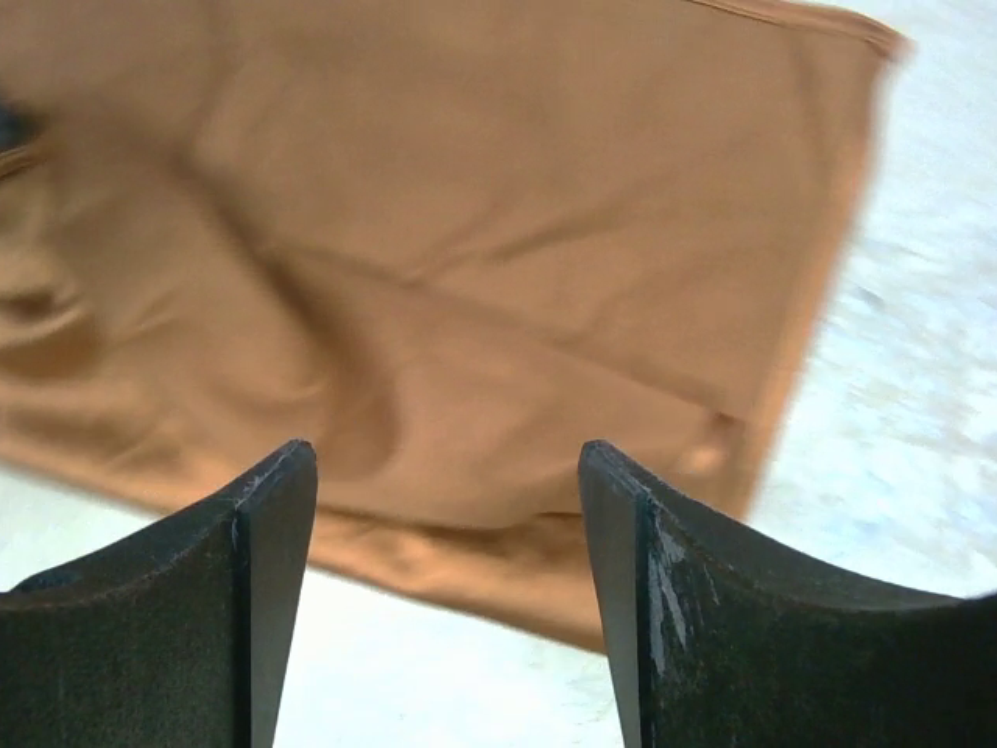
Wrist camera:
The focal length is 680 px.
> Fingertips: closer than 180 mm to the cloth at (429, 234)? Yes or no?
yes
